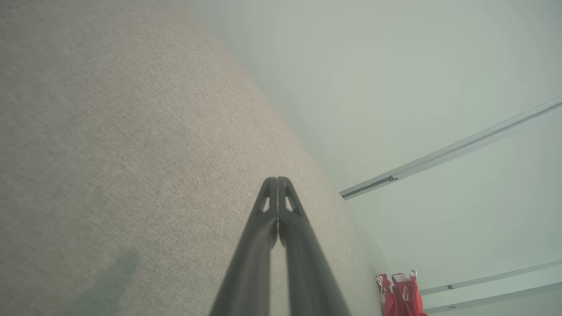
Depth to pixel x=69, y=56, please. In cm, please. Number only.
16.0
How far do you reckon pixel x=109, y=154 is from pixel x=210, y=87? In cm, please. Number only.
17.2
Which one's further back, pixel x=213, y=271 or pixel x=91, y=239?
pixel x=213, y=271
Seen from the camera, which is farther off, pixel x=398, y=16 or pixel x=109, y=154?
pixel x=398, y=16
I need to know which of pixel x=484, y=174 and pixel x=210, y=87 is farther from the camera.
pixel x=484, y=174
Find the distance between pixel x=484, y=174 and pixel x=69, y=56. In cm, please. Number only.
119.0
